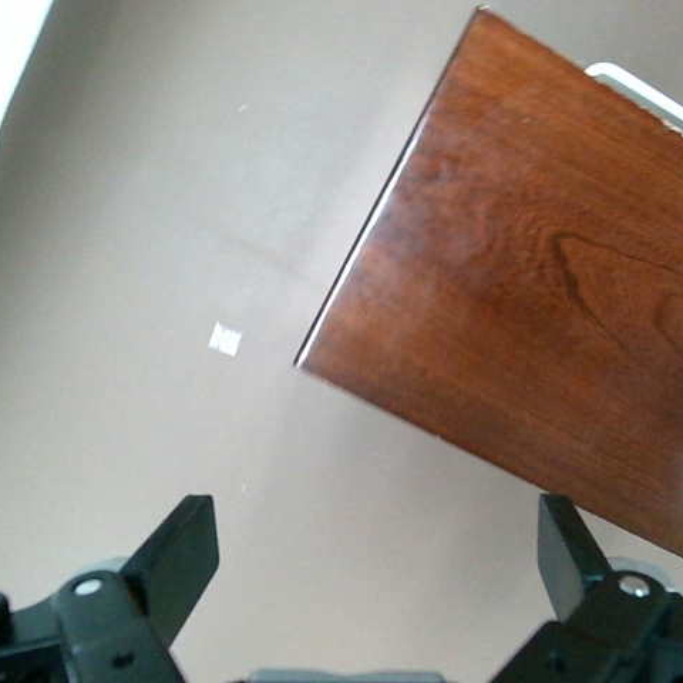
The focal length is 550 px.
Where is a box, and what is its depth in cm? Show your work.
Location: (564, 313)
Opposite edges: (508, 470), (681, 136)
Size in pixels = √((681 − 508)² + (470 − 136)²) = 376 px
True size ≈ 25.1 cm
Distance from the camera = focal length × true size / size in pixels = 550 × 25.1 / 376 = 36.7 cm
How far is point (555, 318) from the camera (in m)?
0.373
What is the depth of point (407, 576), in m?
0.632
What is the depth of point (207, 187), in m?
0.550
